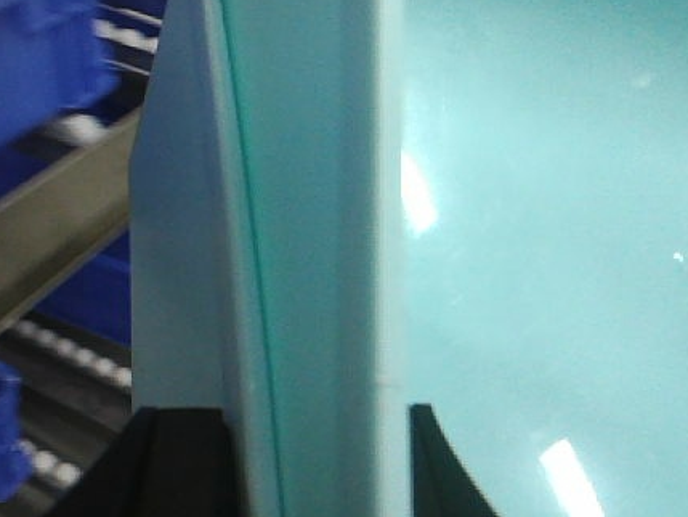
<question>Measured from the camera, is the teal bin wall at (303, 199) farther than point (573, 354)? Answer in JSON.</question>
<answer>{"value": false}</answer>
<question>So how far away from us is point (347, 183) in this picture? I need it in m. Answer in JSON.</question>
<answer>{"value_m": 0.095}</answer>
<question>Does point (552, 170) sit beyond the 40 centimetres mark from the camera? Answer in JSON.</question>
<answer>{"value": false}</answer>
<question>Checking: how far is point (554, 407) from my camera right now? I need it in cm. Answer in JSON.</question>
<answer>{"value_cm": 20.9}</answer>
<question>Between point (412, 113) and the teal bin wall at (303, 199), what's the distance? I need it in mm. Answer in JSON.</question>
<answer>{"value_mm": 110}</answer>
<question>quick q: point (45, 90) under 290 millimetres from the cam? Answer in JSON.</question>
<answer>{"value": false}</answer>
